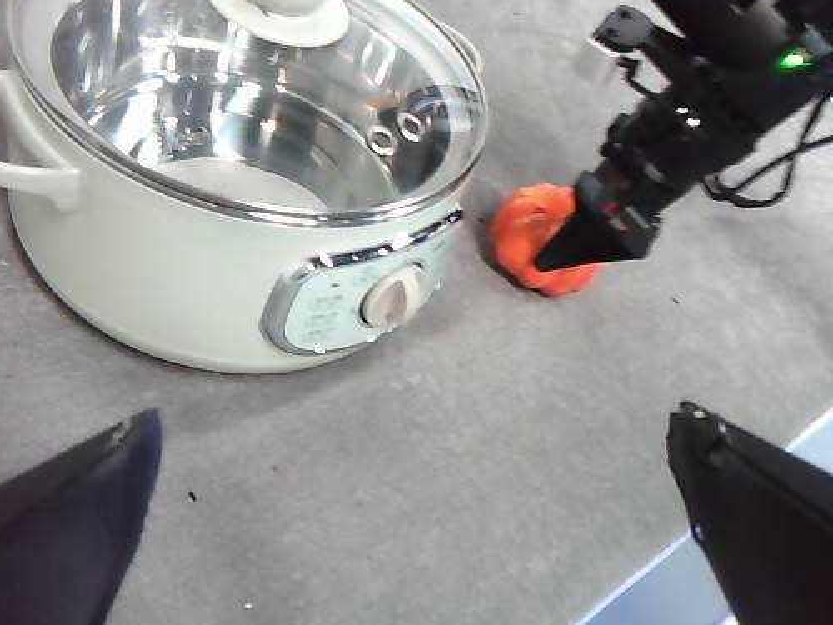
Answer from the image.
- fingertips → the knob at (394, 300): 25.0 cm.
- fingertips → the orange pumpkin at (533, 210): 39.7 cm.
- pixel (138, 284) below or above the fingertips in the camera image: Above.
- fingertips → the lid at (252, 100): 39.6 cm.
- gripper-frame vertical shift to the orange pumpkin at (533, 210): Down: 6.6 cm.
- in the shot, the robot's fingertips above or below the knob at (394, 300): Below.
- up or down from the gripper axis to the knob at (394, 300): Down.
